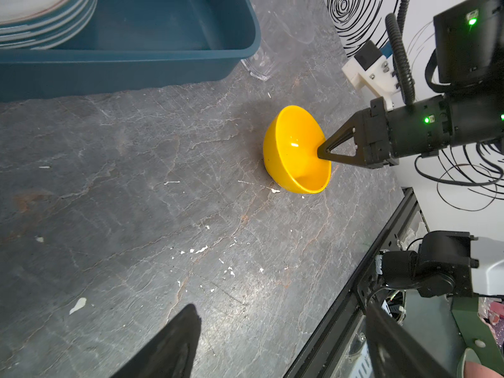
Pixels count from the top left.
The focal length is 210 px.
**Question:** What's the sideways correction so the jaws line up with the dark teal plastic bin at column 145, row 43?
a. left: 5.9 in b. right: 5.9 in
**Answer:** a

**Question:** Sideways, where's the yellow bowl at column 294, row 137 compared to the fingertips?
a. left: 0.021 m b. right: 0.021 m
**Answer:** b

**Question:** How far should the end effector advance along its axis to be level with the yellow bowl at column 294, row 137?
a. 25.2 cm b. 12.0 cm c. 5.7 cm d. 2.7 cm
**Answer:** a

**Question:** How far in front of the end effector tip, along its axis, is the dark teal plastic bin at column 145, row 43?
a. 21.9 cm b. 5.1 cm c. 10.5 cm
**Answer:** a

